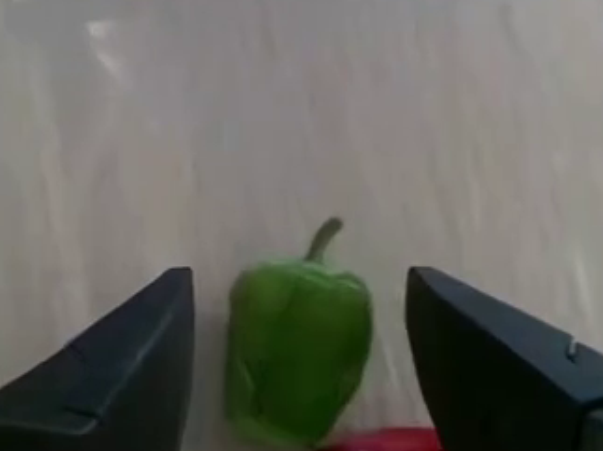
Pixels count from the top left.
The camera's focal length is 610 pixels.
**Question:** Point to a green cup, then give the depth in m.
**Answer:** No green cup in this image

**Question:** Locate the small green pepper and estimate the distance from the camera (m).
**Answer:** (297, 347), 0.109 m

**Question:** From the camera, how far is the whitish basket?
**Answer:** Not in the image

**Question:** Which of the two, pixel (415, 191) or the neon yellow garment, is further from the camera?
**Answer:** Not in frame

